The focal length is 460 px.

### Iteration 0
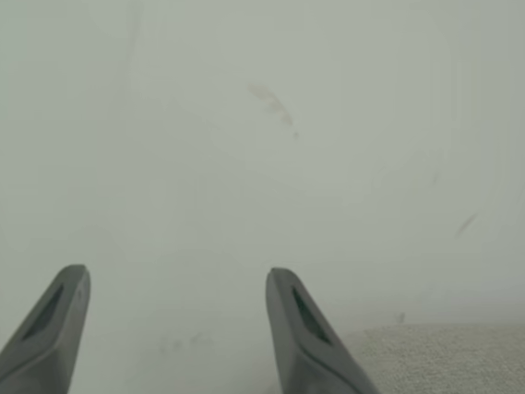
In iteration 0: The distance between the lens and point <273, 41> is 320 millimetres.
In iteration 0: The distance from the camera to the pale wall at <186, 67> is 321 millimetres.

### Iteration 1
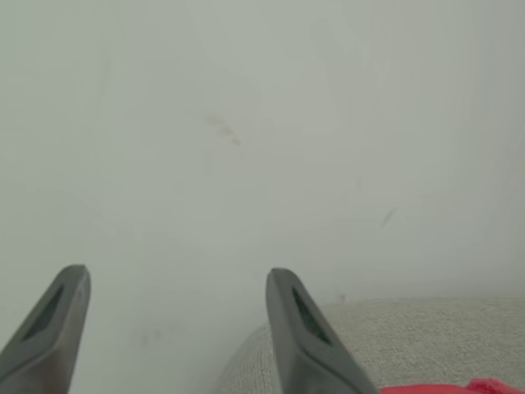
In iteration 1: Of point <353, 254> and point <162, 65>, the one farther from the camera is point <353, 254>.
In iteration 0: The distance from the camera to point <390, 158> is 350 millimetres.
